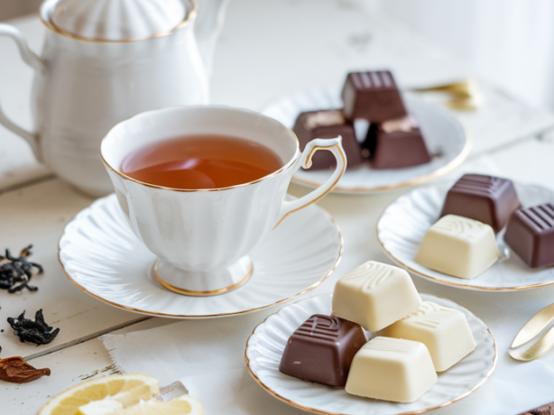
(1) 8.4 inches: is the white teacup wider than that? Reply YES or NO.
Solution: NO
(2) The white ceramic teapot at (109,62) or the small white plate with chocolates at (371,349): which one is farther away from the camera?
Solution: the white ceramic teapot
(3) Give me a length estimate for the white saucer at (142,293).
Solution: 5.9 inches
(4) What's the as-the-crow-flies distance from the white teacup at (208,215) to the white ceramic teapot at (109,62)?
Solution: 5.8 inches
